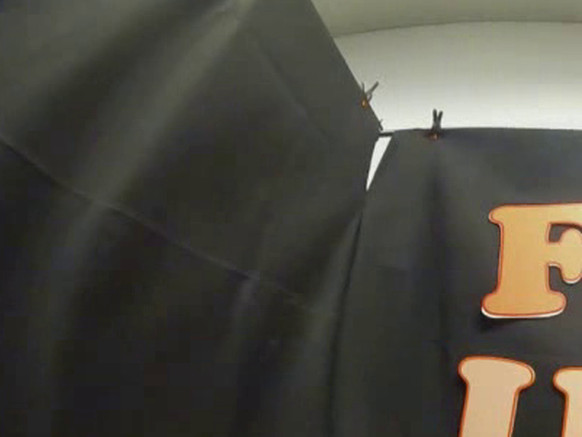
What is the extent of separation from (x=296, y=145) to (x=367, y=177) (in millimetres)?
326

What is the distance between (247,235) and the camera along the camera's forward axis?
0.776 m

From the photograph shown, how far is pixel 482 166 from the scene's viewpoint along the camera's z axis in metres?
1.111

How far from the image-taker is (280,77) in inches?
35.29

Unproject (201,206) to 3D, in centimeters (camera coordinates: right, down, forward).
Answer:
(-13.9, -2.5, 69.7)

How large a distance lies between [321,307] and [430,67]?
2507mm

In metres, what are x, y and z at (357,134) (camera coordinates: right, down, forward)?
(0.152, -0.238, 1.168)

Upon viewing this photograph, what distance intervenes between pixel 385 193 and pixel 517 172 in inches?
13.23

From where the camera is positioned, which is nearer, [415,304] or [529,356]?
[529,356]

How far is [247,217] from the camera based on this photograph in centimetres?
78.2

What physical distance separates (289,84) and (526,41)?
2.406 metres

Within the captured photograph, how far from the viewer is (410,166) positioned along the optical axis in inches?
48.08

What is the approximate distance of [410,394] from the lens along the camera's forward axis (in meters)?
0.851

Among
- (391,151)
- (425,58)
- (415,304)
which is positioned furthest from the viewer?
(425,58)

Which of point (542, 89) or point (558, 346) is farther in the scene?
point (542, 89)

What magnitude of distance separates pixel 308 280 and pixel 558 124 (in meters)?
0.823

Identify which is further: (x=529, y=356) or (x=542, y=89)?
(x=542, y=89)

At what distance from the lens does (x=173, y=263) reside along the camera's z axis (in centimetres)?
63.6

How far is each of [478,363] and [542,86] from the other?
84.55 inches

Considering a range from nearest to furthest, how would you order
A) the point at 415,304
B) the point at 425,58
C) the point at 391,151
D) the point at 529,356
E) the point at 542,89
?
the point at 529,356, the point at 415,304, the point at 391,151, the point at 542,89, the point at 425,58

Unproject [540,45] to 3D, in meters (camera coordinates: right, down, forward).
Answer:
(1.370, -1.336, 2.503)

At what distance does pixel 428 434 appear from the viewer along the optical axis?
0.781m

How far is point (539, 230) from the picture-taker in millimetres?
893
